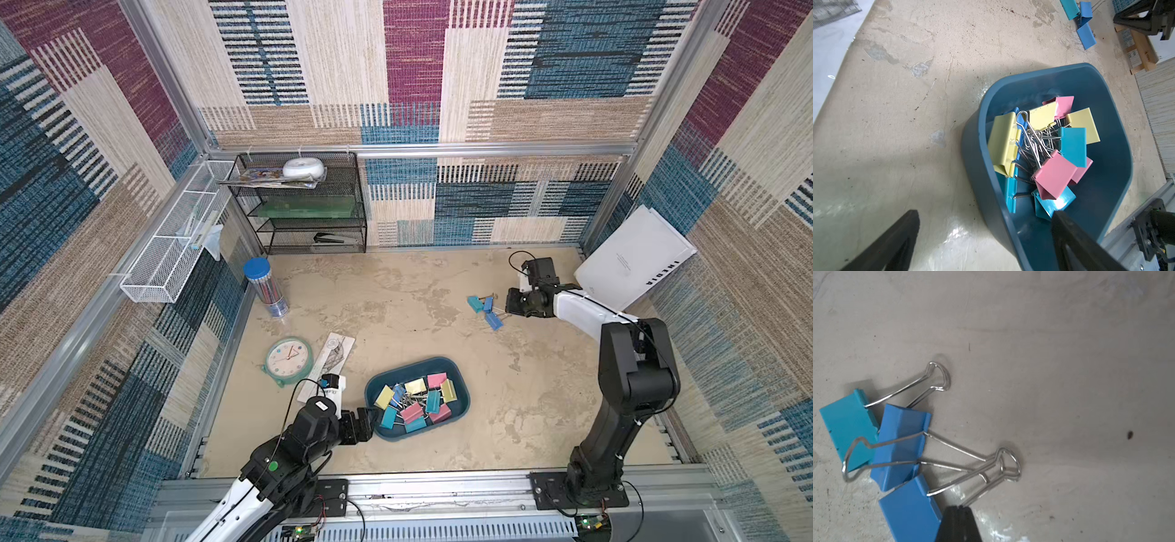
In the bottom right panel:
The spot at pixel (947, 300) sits 0.157 m from the camera.
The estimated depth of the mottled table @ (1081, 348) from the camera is 0.150 m.
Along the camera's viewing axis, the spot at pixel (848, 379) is 0.161 m out.
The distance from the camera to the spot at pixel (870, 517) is 0.156 m.
